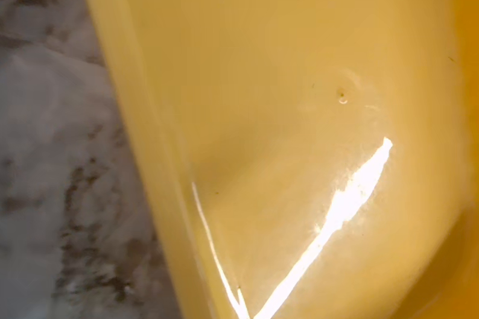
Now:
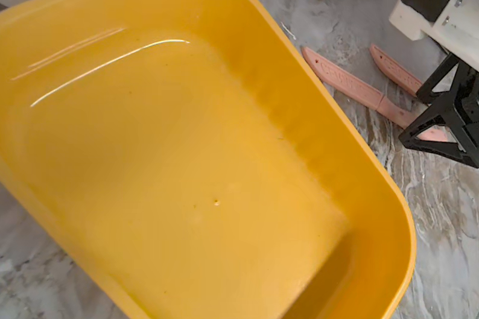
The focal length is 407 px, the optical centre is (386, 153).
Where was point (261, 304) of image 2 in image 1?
[448, 178]
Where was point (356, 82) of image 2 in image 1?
out of view
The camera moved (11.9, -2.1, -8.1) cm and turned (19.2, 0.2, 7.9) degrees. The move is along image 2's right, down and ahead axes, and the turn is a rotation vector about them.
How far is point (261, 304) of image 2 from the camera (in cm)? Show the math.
Match in image 1: (448, 178)
Lens distortion: small, but non-square pixels can throw off triangulation
Estimated depth ≈ 27.1 cm
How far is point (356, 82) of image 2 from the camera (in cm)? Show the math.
Match in image 1: out of view, so can't triangulate
Estimated depth ≈ 37.6 cm
